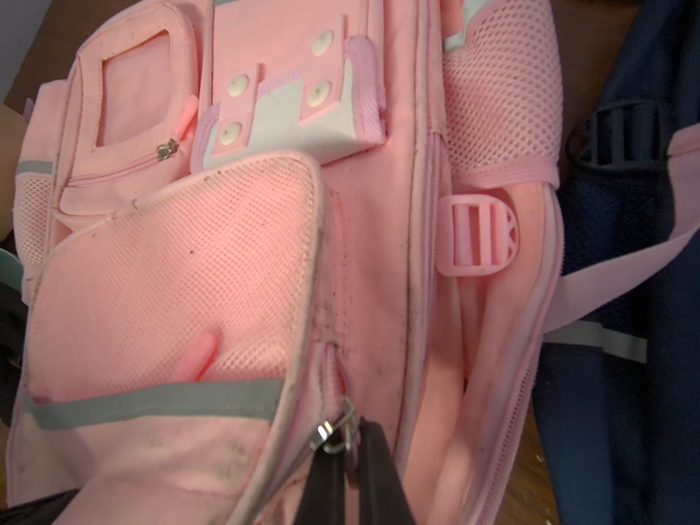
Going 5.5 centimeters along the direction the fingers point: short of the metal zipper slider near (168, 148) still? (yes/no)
Yes.
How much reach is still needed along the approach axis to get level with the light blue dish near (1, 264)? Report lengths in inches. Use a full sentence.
The forward distance from the fingertips along the approach axis to the light blue dish near (1, 264) is 9.0 inches.
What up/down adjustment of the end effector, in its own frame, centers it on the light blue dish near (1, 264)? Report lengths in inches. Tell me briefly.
It's 2.2 inches down in the gripper's frame.
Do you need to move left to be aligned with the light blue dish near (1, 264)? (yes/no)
Yes.
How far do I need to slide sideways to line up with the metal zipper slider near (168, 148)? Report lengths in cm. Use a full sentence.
The left/right displacement of the metal zipper slider near (168, 148) relative to the tool tip is 9.7 centimeters to the left.
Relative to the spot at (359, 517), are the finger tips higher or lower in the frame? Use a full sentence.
In the frame, the finger tips appear higher than the spot at (359, 517).
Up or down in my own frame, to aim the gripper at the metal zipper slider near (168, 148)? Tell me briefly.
Move up.
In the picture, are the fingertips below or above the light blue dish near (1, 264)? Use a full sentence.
In the picture, the fingertips are below the light blue dish near (1, 264).
